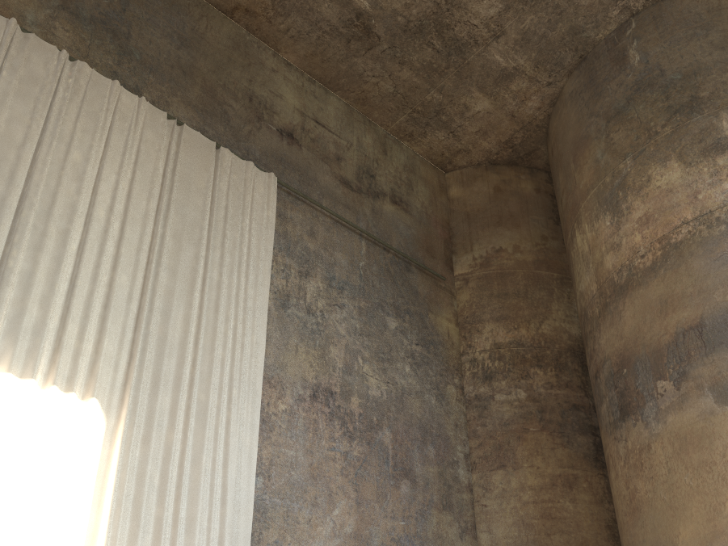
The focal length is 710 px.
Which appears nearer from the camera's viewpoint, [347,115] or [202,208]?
[202,208]

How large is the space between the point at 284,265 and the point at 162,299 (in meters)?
2.24

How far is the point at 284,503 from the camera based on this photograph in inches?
312

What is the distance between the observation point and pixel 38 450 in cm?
622

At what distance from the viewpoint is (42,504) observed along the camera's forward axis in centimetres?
602

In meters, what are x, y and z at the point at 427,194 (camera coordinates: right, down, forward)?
(1.19, -1.44, 13.55)

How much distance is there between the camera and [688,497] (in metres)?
7.74

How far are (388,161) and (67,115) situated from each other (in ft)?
19.8

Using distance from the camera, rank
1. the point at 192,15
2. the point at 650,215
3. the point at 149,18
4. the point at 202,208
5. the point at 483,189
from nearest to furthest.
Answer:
the point at 202,208 < the point at 650,215 < the point at 149,18 < the point at 192,15 < the point at 483,189

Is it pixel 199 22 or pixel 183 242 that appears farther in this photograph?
pixel 199 22

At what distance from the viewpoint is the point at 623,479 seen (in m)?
9.02

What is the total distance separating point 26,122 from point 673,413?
8038 mm

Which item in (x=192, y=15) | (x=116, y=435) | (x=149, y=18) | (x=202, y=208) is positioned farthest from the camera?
(x=192, y=15)

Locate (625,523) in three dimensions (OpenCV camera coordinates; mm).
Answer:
(3418, 3248, 8872)

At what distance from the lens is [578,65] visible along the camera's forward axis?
41.0 ft

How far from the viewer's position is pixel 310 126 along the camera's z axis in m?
12.0

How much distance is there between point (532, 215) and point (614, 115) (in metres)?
2.72

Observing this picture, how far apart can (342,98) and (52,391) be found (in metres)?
8.03

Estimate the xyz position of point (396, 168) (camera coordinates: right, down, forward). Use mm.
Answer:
(583, -1853, 13202)

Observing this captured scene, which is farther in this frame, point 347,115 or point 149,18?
point 347,115

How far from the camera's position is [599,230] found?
1070 cm

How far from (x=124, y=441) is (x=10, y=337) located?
4.68 feet

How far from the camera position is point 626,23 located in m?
11.8
